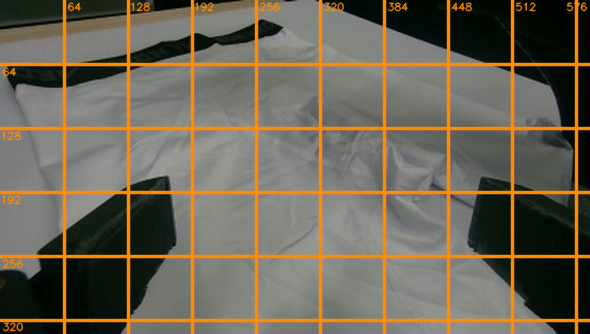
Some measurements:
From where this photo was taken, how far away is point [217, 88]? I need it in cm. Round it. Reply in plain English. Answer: Depth: 30 cm.
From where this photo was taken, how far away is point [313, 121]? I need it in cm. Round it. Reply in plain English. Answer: Depth: 27 cm.
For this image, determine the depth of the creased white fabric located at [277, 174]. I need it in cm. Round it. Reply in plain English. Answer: The depth is 23 cm.
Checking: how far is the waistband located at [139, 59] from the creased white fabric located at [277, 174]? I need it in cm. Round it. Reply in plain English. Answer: My estimate is 21 cm.
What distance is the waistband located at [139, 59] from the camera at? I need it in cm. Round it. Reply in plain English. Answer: That's 31 cm.
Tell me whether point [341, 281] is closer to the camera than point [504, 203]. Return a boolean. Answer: False
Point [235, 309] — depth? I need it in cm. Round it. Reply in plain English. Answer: Looks like 15 cm.
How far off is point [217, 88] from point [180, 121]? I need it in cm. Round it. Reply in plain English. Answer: Approximately 7 cm.
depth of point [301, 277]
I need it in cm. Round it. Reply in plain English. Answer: Close to 17 cm.
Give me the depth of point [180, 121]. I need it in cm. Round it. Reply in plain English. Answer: Its depth is about 25 cm.
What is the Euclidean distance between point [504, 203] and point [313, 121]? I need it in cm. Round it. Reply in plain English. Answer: It comes to 21 cm.
